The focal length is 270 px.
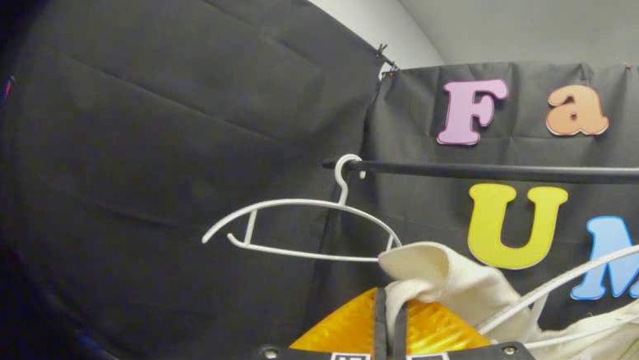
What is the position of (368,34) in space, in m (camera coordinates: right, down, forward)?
(0.247, -1.006, 1.361)

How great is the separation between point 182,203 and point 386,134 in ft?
2.902

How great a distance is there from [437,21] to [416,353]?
2453mm

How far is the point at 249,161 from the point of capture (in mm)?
893

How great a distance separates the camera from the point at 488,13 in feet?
4.403

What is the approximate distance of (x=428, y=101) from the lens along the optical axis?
1.046 metres

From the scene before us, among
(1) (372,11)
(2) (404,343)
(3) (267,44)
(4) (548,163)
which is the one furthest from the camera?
(1) (372,11)

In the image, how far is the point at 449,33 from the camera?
5.826ft

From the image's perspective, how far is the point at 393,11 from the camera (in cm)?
154.1

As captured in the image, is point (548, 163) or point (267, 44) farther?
point (267, 44)

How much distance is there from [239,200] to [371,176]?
0.554 meters

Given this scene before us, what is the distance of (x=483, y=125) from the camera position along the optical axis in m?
0.843

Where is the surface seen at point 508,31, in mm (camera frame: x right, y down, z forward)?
(1483, -1400, 1415)

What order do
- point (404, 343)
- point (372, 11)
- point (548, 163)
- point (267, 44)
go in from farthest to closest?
point (372, 11)
point (267, 44)
point (548, 163)
point (404, 343)

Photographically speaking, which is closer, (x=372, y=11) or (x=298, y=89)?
(x=298, y=89)

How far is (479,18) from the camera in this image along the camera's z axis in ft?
4.745

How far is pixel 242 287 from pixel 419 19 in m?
2.454

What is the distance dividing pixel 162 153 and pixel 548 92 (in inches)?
54.79

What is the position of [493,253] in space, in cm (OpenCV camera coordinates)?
(53.8, 28.9, 68.6)

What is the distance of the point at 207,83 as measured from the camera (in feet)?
2.524

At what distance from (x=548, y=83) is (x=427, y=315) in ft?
3.690

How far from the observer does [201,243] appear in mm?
806

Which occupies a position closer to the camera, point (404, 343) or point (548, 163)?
point (404, 343)
